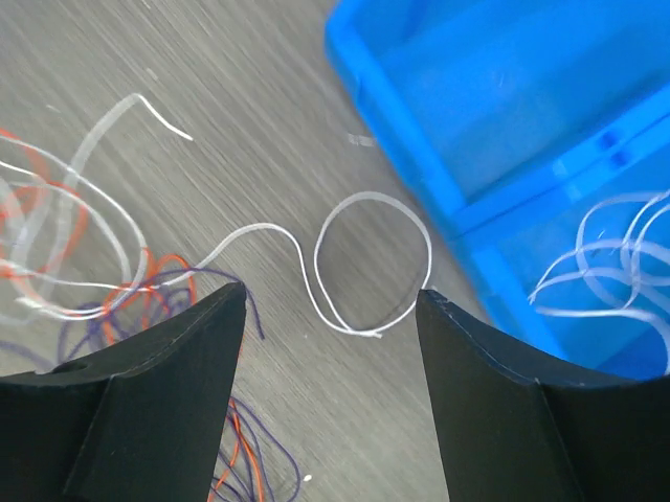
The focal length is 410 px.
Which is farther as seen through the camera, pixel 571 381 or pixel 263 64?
pixel 263 64

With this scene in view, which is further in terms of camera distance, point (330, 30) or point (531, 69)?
point (531, 69)

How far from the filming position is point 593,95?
1.016 ft

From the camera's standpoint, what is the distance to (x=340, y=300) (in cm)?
28.9

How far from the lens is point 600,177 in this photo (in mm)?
190

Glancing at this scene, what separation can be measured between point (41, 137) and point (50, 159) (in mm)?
17

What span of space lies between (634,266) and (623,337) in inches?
2.10

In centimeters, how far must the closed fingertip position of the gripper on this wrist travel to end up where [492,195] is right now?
11.9

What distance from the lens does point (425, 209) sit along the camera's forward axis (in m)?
0.270

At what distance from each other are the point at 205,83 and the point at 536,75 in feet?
0.811

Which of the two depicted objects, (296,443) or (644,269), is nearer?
(296,443)

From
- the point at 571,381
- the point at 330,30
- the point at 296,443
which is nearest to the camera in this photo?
the point at 571,381

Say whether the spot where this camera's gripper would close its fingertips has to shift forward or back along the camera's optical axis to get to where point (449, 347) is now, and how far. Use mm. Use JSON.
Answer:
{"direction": "back", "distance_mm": 42}

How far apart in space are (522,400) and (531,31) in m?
0.332

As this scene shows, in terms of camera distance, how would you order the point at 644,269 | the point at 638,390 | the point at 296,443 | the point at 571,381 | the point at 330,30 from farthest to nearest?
the point at 644,269, the point at 296,443, the point at 330,30, the point at 571,381, the point at 638,390

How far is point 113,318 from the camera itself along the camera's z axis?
0.279m

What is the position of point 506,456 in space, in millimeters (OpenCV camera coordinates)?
(30, 37, 73)

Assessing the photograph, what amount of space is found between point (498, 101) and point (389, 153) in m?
0.104

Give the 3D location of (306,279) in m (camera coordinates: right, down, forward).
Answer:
(-0.021, 0.021, 0.288)

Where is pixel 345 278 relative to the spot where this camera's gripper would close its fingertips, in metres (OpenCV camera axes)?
(0.009, 0.002, 0.141)

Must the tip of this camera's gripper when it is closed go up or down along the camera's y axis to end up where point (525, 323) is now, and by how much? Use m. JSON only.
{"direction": "down", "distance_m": 0.025}

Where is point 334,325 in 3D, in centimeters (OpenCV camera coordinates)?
(-0.1, 5.2, 28.5)

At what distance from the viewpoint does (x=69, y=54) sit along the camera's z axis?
11.46 inches

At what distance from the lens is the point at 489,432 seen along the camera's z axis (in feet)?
0.265

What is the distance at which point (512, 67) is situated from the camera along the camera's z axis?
1.009 feet

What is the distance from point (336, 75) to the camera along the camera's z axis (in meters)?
0.302

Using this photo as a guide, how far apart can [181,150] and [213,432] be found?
228 mm
